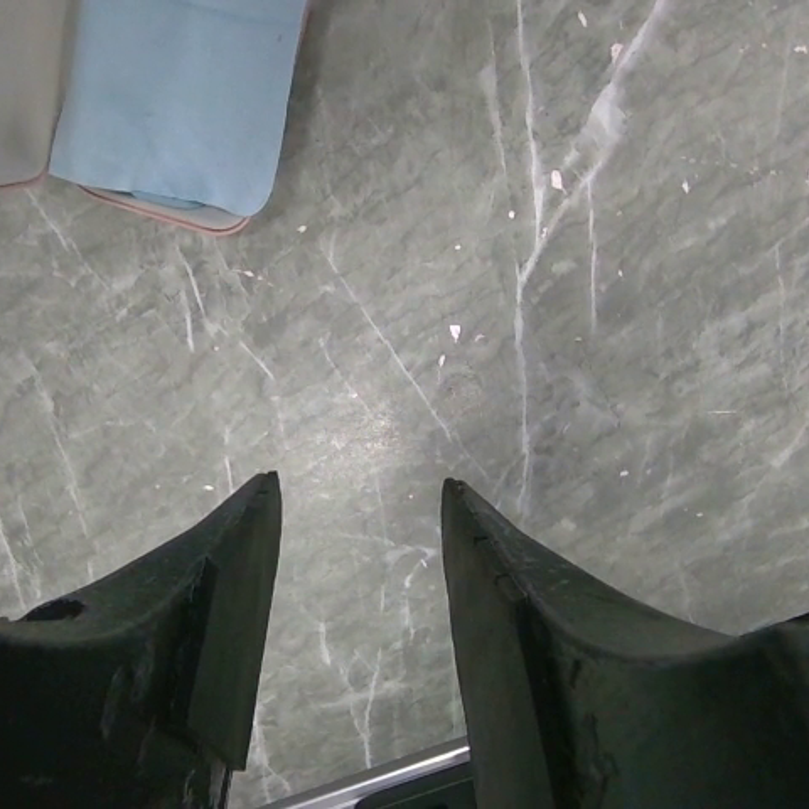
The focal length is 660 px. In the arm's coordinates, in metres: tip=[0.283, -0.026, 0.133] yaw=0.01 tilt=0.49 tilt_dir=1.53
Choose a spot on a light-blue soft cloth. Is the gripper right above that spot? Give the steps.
Light-blue soft cloth: at (177, 88)
Going straight down, the gripper lands at: (366, 339)
Offset right in the picture: about -0.064 m
Offset up in the picture: about 0.093 m
Picture right, in the arm's axes = (cos(yaw), sin(yaw)) = (cos(0.01), sin(0.01)) = (1.000, 0.010)
Picture up, in the arm's axes = (-sin(yaw), cos(yaw)) = (-0.010, 1.000)
Move = offset right * picture right + offset up * picture up = -0.064 * (1.000, 0.010) + 0.093 * (-0.010, 1.000) = (-0.065, 0.092) m
Goal = tip + move = (0.283, -0.026) + (-0.065, 0.092) = (0.218, 0.066) m
Distance to move = sqrt((-0.065)^2 + 0.092^2) = 0.113 m
Lined up (within 0.02 m)? 0.113 >= 0.02, so no
